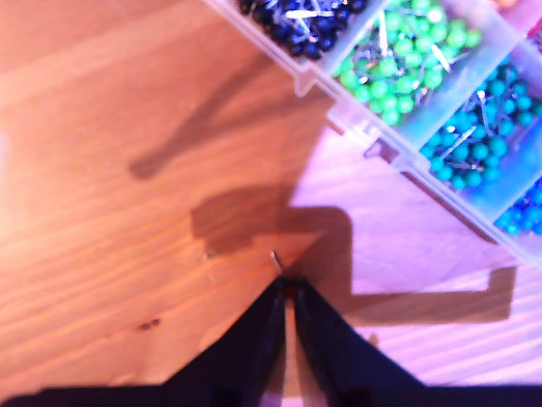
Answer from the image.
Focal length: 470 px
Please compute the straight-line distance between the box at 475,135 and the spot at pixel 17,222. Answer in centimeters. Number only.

11.7

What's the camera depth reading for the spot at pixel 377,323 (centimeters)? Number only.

13.7

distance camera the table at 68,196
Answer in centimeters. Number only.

12.1

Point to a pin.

276,261

